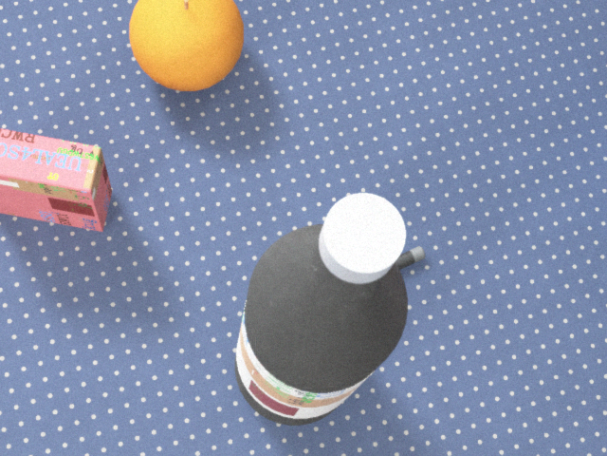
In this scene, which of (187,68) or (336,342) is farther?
(187,68)

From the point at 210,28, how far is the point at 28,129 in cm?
14.3

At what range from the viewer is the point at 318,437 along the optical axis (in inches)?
25.86

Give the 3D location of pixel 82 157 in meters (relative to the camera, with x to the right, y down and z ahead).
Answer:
(-0.129, -0.041, 0.609)

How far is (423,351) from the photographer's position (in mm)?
679

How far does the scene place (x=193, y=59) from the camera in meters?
0.660

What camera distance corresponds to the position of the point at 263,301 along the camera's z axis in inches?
18.62

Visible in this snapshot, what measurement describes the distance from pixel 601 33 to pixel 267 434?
0.374 meters

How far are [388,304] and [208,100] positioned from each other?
0.983 feet

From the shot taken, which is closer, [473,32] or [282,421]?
[282,421]

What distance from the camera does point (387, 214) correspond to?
1.260 ft

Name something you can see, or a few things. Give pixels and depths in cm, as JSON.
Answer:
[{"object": "bottle", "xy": [322, 312], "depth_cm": 44.0}]

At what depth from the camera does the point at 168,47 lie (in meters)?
0.657

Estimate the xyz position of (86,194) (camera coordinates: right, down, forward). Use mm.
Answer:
(-126, -20, 609)

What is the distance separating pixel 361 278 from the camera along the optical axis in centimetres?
38.6

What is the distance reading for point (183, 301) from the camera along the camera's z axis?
2.210 ft

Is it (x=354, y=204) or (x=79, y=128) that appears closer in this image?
(x=354, y=204)

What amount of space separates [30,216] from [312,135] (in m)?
0.194
